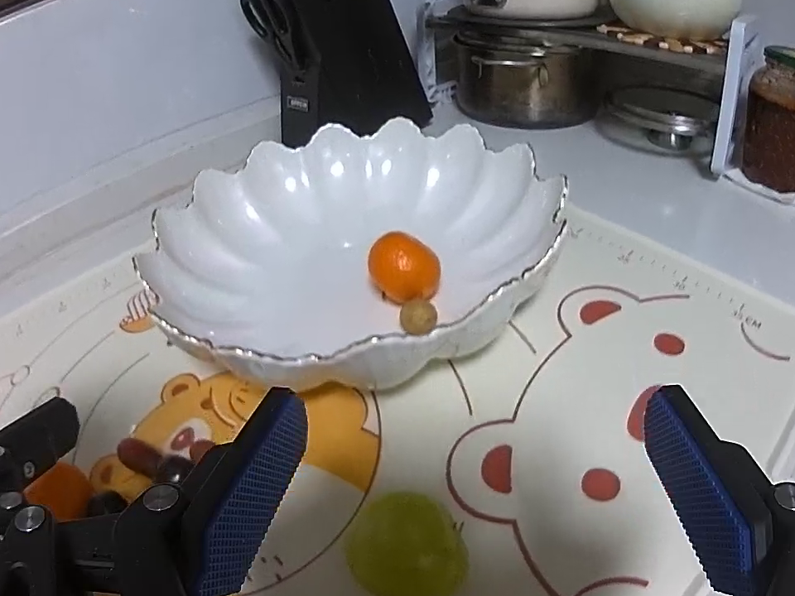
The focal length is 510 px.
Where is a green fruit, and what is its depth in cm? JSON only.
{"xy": [405, 544], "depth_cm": 16.0}
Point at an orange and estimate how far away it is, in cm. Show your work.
Location: (405, 267)
Endpoints: (376, 241), (432, 296)
Apparent size = √((432 − 376)² + (296 − 241)²) = 78 px
Physical size ≈ 4.8 cm
Distance from the camera = focal length × physical size / apparent size = 510 × 4.8 / 78 = 31.4 cm
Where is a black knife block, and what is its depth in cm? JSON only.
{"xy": [358, 80], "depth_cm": 50.9}
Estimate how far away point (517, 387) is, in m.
0.278
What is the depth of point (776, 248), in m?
0.388
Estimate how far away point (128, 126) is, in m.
0.444
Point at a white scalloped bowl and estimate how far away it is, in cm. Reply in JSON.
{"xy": [257, 275], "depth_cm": 35.3}
